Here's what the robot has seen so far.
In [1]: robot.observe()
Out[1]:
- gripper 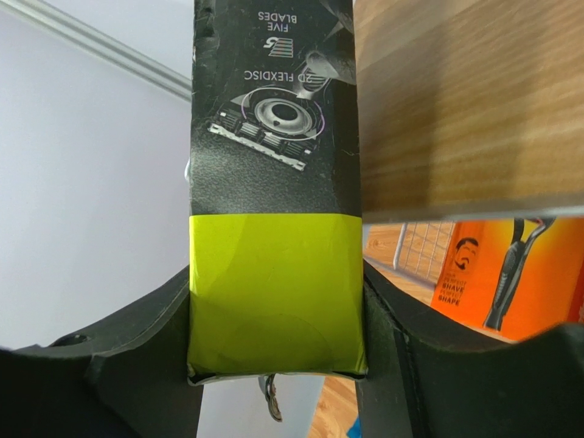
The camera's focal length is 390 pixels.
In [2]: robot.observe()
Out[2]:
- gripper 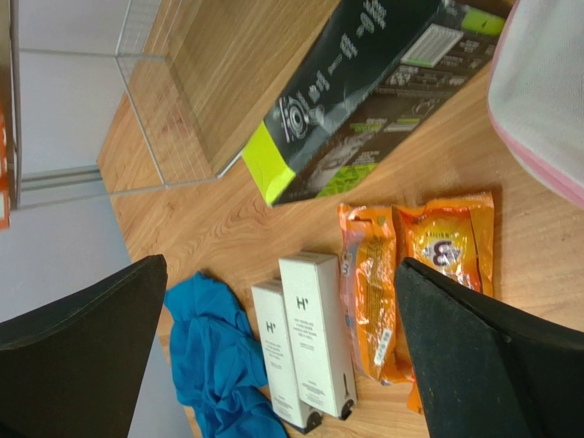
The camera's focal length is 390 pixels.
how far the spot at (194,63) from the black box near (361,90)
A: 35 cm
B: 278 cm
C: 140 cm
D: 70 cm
A

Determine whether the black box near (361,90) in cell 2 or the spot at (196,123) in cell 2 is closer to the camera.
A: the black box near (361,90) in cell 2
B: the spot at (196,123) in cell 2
A

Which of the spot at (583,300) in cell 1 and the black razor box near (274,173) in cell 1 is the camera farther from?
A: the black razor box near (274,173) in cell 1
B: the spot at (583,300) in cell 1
B

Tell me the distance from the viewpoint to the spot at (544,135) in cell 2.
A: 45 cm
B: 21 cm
B

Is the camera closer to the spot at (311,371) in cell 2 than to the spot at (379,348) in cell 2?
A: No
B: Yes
A

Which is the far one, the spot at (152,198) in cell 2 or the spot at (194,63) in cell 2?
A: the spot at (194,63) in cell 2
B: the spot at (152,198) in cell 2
B

